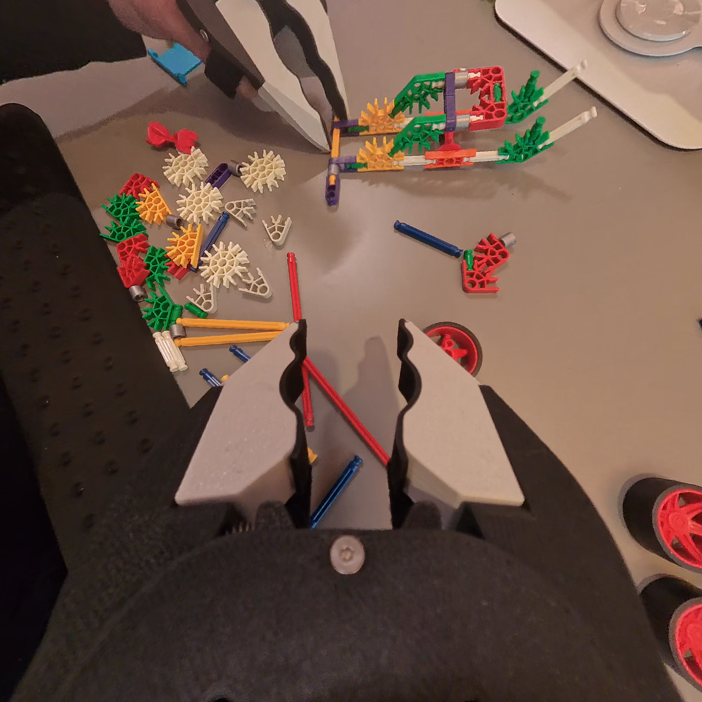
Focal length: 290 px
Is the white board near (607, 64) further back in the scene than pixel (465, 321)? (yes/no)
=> yes
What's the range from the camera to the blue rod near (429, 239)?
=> 22.0 centimeters or so.
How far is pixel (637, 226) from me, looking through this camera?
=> 21.5 centimeters or so.
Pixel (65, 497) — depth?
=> Around 18.2 centimeters.
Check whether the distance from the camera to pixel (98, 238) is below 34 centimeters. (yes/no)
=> yes
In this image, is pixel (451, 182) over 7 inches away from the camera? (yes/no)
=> yes
